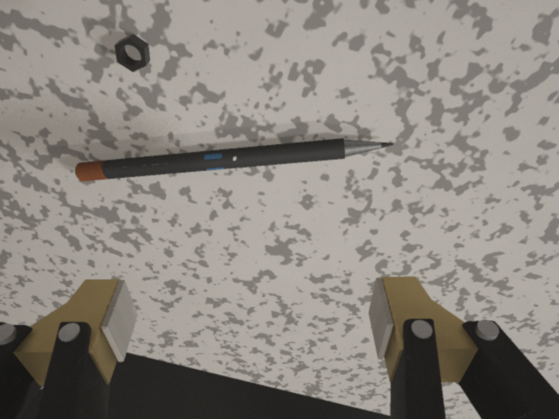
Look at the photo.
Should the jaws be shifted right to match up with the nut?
No
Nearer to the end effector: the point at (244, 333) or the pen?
pen
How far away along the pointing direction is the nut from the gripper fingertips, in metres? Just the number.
0.065
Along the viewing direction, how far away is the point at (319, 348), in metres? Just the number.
0.250
